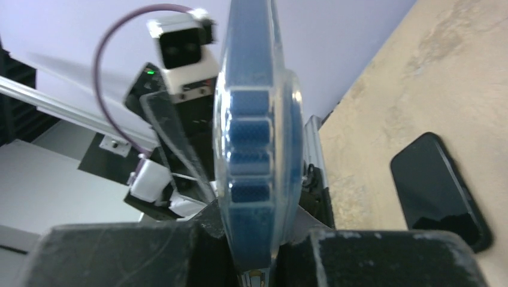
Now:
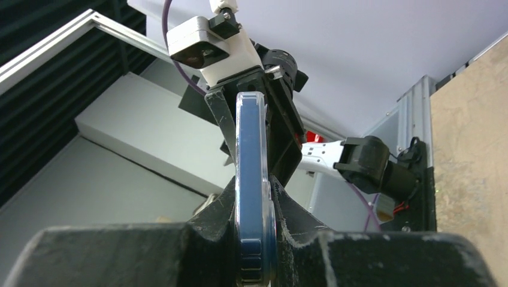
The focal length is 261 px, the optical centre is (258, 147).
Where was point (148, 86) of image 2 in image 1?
[42, 153]
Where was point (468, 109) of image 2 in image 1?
[344, 135]
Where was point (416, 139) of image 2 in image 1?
[311, 166]
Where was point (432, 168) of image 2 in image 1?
[327, 188]
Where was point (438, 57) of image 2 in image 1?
[318, 99]
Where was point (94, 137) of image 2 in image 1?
out of view
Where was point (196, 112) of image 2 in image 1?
[99, 172]
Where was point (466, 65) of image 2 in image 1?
[338, 103]
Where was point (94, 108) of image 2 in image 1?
out of view
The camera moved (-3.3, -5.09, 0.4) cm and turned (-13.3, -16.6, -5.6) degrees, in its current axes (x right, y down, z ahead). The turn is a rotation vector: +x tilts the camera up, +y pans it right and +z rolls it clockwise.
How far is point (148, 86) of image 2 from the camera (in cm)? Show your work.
In image 1: (42, 153)
Lens distortion: small
Without the rotation = (42, 153) rotated by (13.3, 16.6, 5.6) degrees = (146, 80)
Disparity in y = 80 − 86 = -6 px, too small to triangulate
Depth ≈ 317.5 cm
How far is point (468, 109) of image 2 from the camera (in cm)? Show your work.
In image 1: (344, 135)
Lens distortion: small
Without the rotation = (344, 135) rotated by (13.3, 16.6, 5.6) degrees = (450, 80)
Disparity in y = 80 − 109 = -29 px
Pixels from centre = 80 − 147 = -67 px
Depth = (focal length × move down − pixels from centre × move ahead) / disparity = (261 × (-5.09) − (-67) × 0.4) / (-29) = (-1328.49 − (-26.8)) / (-29) = -1301.69 / (-29) = 44.9 cm
